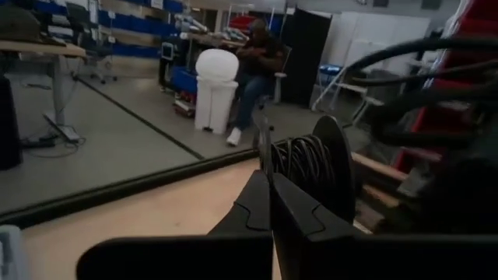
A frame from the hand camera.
> If the camera rolled a half turn around its lens axis, which side of the image would the black disc-shaped spool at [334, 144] be on, left or right?
Left
> Which way should a virtual pan shift the view, right or left, so that the black disc-shaped spool drifts toward the edge?
Left
